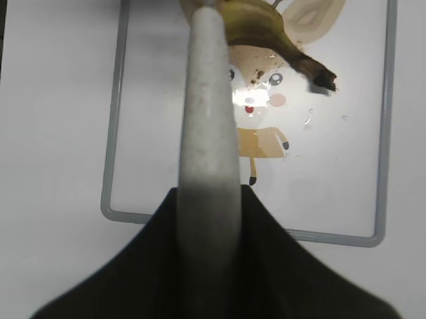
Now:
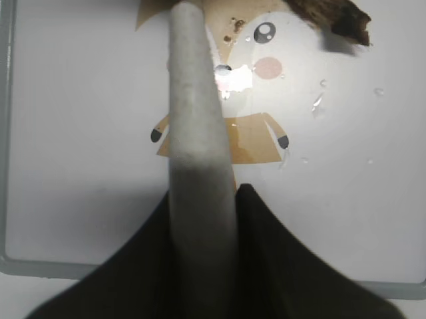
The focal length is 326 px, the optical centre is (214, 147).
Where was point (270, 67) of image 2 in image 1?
[279, 99]
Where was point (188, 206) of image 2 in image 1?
moved
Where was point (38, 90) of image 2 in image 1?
[137, 109]
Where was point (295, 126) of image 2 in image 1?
[292, 136]
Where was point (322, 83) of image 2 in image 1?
[310, 110]
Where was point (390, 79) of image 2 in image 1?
[351, 109]
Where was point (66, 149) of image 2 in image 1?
[152, 144]
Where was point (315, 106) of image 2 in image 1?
[305, 124]
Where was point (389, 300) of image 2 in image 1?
[350, 248]
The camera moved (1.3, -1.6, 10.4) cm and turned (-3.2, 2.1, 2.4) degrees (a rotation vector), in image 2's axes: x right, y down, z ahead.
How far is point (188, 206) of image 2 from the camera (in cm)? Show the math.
In image 1: it moved, so can't triangulate
Estimated depth ≈ 8.7 cm
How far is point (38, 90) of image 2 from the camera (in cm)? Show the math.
In image 1: (137, 109)
Lens distortion: small
Corrected for the turn = (137, 109) rotated by (3.2, -2.1, -2.4) degrees = (122, 94)
Disparity in x = 122 - 38 = 84 px
Pixels from centre = 122 - 214 = -92 px
Depth = (focal length * move right - pixels from centre * move ahead) / disparity = (326 * 1.3 - (-92) * 10.4) / 84 = (423.8 - (-956.8)) / 84 = 1380.6 / 84 = 16.4 cm
